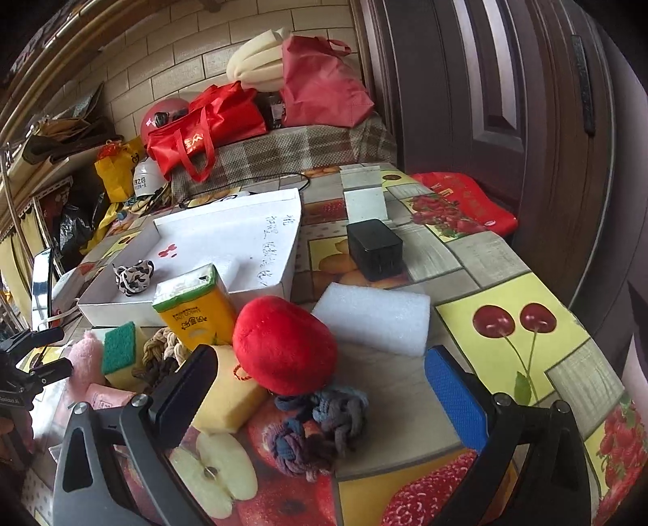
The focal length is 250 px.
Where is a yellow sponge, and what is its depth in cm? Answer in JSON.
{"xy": [235, 397], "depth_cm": 13.4}
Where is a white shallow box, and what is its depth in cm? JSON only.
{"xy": [253, 231], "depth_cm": 36.6}
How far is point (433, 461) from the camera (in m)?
0.100
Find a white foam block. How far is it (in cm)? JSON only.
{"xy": [383, 320], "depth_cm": 17.3}
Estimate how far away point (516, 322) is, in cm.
15.8
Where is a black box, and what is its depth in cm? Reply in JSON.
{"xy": [374, 247], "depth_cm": 22.5}
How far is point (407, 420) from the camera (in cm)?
12.7
